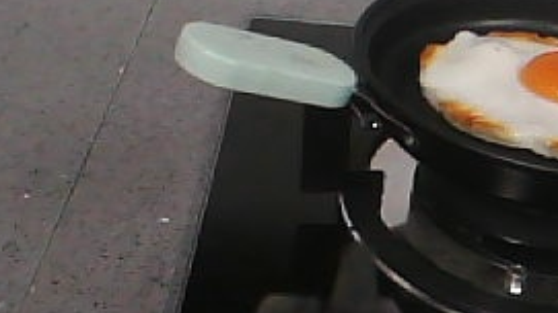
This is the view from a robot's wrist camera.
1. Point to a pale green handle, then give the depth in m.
x=264, y=64, 0.327 m
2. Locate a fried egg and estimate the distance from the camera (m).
x=550, y=93, 0.402 m
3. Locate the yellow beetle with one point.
Not visible
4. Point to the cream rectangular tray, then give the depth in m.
No cream rectangular tray in this image
